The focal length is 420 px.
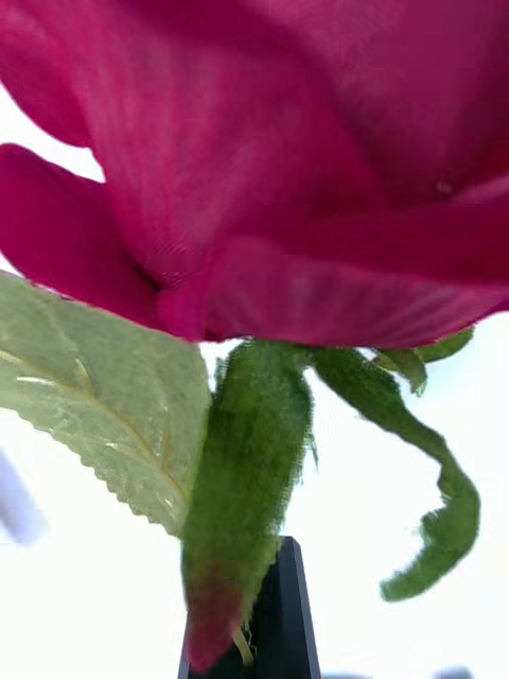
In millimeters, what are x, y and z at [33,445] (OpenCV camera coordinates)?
(-123, 59, 232)

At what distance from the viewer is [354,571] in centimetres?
24.7

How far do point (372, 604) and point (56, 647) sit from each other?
24.7 centimetres

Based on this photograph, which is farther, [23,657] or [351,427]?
[23,657]

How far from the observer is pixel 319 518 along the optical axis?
0.23 metres

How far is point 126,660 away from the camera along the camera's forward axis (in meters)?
0.32

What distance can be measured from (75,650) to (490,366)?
360 millimetres

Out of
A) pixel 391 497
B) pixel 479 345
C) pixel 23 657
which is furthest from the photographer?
pixel 23 657

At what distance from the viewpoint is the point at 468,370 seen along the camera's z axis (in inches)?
7.23

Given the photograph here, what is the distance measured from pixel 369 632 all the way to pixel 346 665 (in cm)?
4.3

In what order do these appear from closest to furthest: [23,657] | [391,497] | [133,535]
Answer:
[391,497] → [133,535] → [23,657]

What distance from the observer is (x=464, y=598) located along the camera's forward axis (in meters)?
0.25

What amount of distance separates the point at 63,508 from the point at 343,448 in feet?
0.57

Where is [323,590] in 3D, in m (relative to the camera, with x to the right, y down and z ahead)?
(0.045, 0.156, 0.257)

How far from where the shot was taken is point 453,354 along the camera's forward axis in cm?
17.8

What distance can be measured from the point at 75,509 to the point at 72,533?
22mm

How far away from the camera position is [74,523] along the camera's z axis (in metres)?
0.26

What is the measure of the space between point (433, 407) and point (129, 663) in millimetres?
310

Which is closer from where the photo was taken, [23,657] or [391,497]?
[391,497]

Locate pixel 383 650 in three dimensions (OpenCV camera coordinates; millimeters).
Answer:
(88, 210, 277)

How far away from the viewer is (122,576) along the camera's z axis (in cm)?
27.3

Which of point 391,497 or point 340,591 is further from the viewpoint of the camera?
point 340,591

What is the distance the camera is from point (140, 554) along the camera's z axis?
0.858ft
